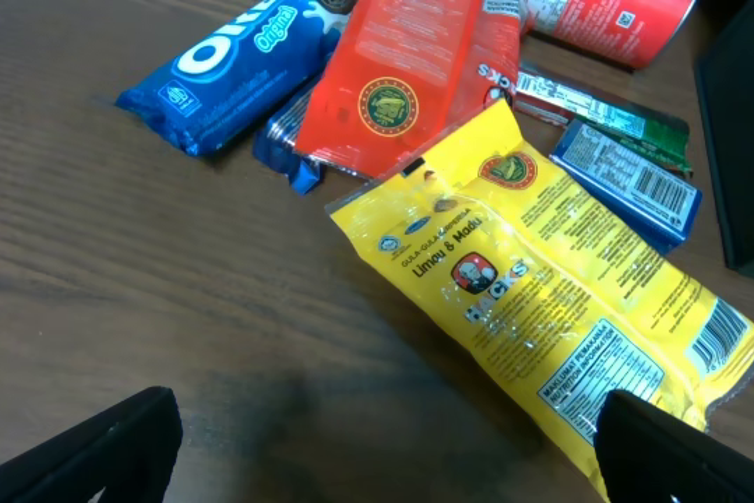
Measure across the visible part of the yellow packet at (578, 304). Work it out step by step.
Real size ≈ 15.7 cm
Edges: (426, 153), (704, 430)
Apparent size = √((704 - 426)² + (430 - 153)²) = 392 px
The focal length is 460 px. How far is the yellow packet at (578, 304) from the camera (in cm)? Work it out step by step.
Depth = focal length · real size / apparent size = 460 · 15.7 / 392 = 18.4 cm
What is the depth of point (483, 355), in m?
0.178
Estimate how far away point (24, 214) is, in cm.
19.7
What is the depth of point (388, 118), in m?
0.213
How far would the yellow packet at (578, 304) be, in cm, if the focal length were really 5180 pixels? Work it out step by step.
Depth = focal length · real size / apparent size = 5180 · 15.7 / 392 = 207.5 cm
